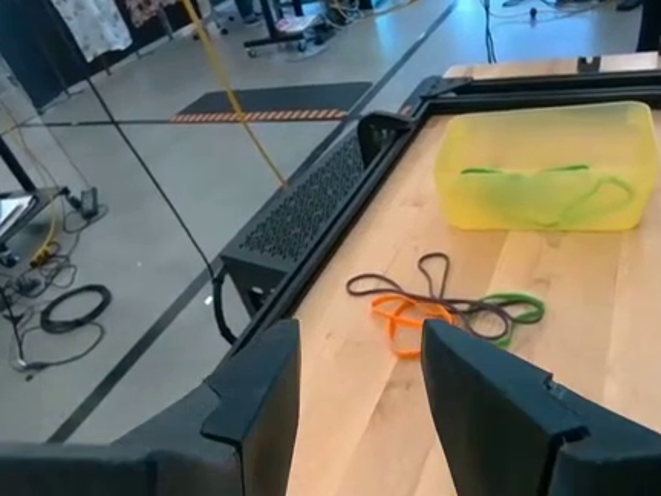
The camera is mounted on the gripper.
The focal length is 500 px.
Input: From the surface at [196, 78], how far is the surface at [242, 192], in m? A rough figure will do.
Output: 2.2 metres
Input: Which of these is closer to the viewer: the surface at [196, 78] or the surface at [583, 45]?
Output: the surface at [583, 45]
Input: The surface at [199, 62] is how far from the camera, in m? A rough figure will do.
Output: 4.6 metres
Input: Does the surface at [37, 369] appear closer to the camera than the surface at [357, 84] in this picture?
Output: yes
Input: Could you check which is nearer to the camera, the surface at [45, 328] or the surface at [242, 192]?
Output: the surface at [45, 328]
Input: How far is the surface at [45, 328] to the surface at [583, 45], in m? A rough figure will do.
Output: 3.1 metres
